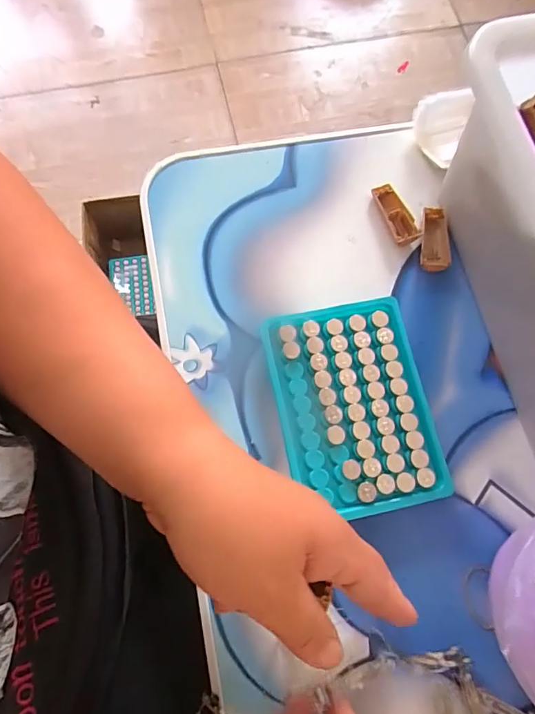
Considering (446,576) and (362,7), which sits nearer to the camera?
(446,576)

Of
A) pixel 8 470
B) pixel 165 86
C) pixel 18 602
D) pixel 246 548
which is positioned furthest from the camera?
pixel 165 86

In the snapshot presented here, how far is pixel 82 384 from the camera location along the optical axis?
0.20 m

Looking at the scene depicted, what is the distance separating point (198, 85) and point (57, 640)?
1.11m

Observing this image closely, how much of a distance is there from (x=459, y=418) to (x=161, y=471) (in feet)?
0.71

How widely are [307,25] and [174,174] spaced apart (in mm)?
1035

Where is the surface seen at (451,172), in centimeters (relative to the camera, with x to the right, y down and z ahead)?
(13.7, -13.8, 33.5)

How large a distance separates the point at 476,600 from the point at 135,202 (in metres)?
0.75

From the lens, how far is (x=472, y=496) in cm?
29.4

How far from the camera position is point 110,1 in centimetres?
111.2

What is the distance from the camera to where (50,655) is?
0.28 meters

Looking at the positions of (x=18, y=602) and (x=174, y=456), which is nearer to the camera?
(x=174, y=456)

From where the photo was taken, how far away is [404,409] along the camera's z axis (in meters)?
0.28

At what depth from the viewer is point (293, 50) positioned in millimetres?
1095

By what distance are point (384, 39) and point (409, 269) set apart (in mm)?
1097

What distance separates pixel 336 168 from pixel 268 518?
11.12 inches

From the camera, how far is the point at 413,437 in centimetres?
28.0

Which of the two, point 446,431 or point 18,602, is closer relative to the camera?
point 18,602

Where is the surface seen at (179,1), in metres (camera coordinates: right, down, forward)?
(-0.235, -0.954, 1.203)

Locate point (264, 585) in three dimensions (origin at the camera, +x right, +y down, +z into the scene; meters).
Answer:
(-0.001, 0.088, 0.173)

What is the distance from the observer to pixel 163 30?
1.15 m

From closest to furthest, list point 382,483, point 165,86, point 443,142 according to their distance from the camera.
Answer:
point 382,483, point 443,142, point 165,86

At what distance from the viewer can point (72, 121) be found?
101.3 cm
